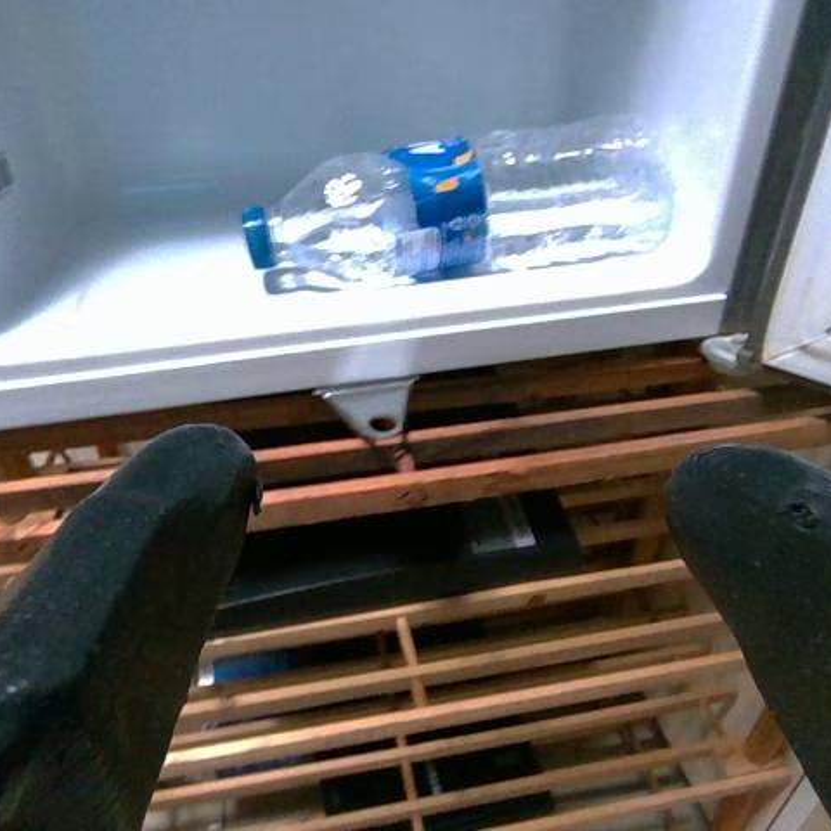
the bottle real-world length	20.6 cm
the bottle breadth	6.8 cm
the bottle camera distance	36.5 cm
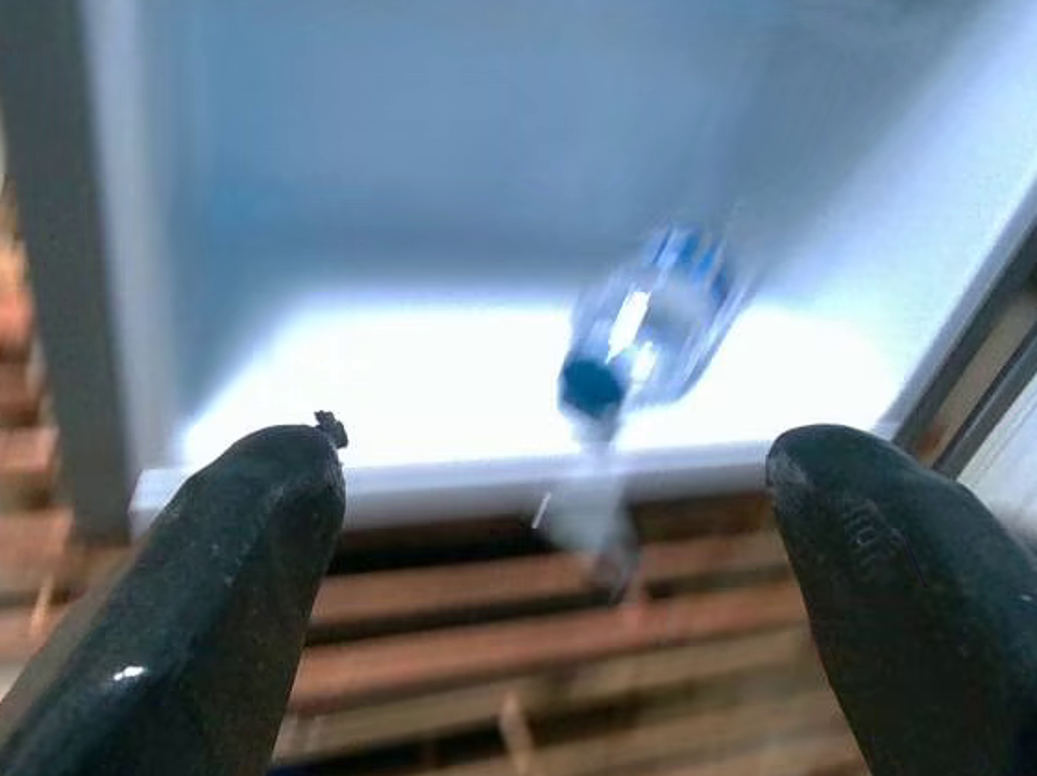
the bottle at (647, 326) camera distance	36.0 cm
